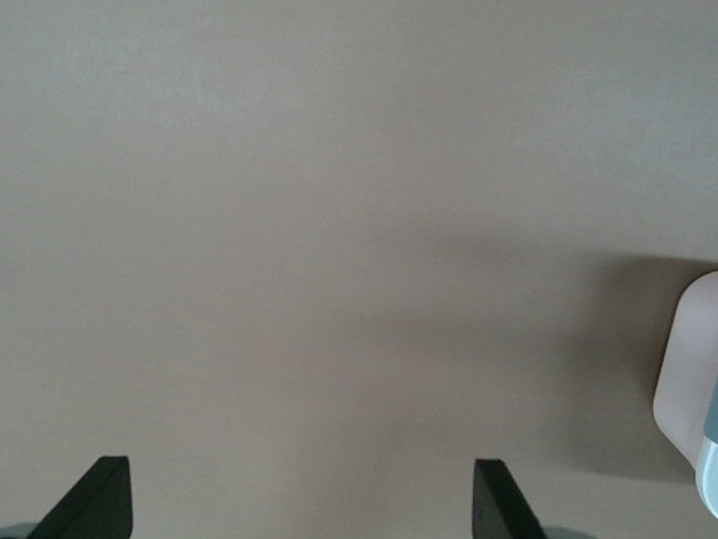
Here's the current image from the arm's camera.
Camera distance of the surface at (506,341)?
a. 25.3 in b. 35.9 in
a.
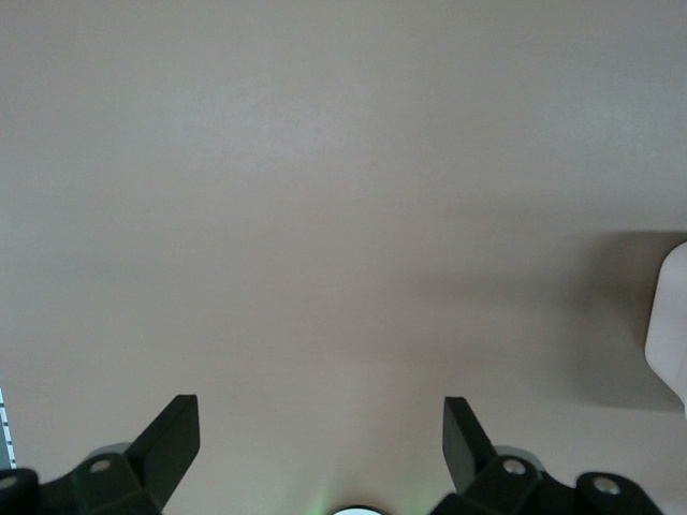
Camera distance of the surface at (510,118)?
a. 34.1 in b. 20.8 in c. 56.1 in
b.
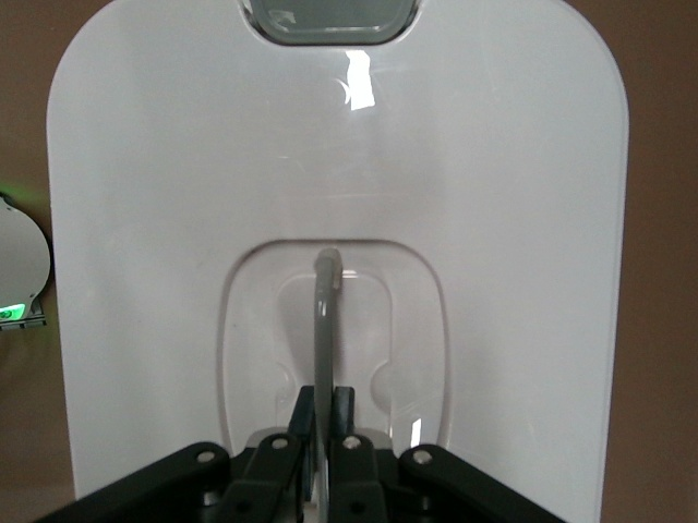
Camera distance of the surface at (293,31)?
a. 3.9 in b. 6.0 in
b.
